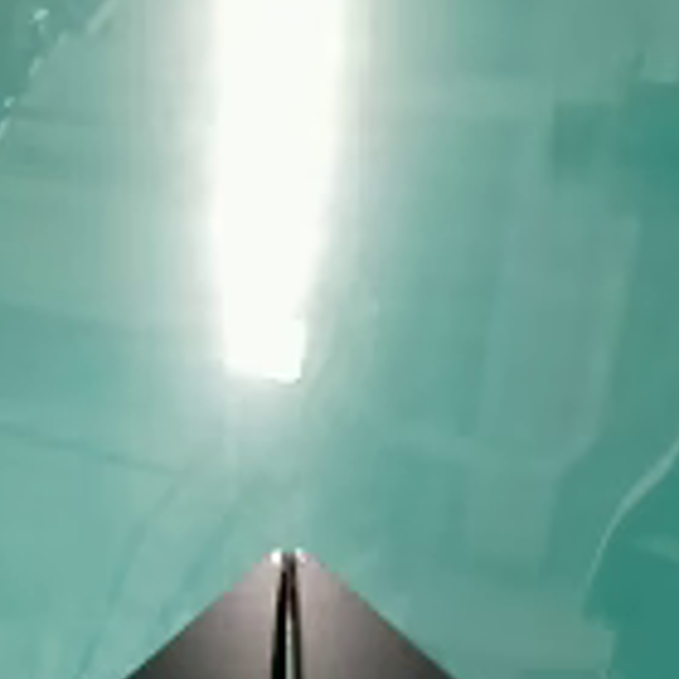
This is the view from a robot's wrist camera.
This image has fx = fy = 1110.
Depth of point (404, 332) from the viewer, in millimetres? 338 millimetres
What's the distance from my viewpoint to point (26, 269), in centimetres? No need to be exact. 37 centimetres
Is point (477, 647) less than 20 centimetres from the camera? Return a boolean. false
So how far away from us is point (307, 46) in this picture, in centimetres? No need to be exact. 32 centimetres
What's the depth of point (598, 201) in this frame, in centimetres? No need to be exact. 31 centimetres
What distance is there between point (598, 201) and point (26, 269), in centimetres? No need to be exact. 18 centimetres
